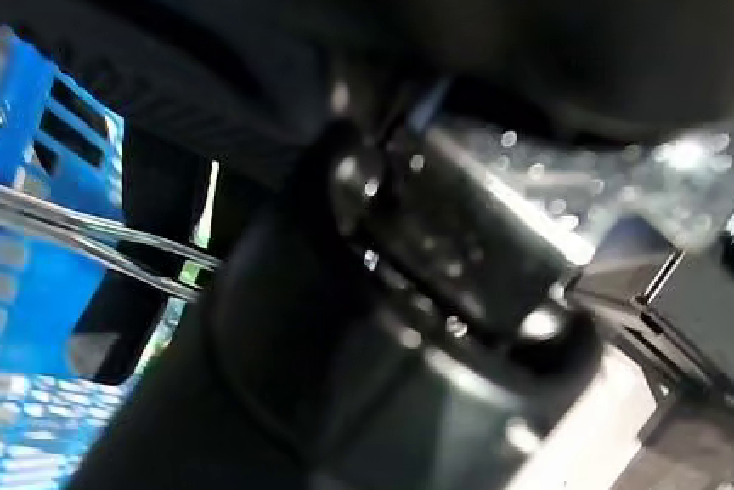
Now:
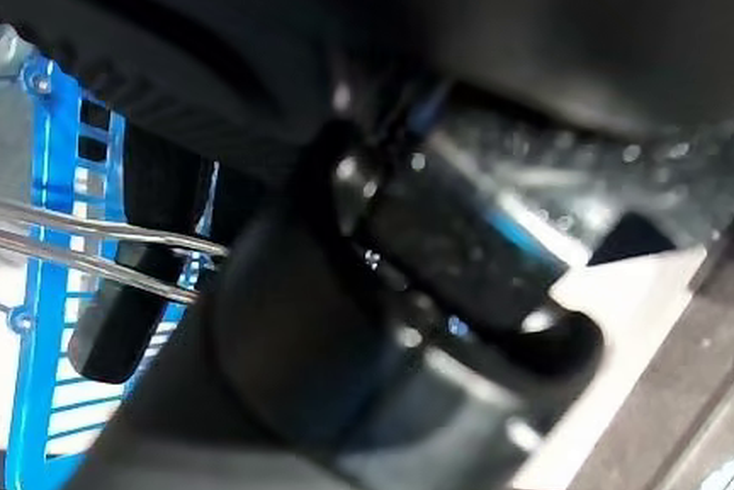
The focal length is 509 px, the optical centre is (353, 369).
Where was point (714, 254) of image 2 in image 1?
[663, 409]
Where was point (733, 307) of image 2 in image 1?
[679, 462]
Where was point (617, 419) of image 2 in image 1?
out of view
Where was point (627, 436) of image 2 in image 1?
out of view
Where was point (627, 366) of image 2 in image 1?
out of view
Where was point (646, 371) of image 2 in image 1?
out of view
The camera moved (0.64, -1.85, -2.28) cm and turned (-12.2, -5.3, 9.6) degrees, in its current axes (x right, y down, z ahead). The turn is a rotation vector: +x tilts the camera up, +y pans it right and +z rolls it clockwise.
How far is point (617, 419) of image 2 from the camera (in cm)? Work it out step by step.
Same point in image 1: out of view, so can't triangulate
Depth ≈ 88.8 cm
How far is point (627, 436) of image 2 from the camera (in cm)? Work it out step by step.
Same point in image 1: out of view, so can't triangulate
Depth ≈ 87.0 cm
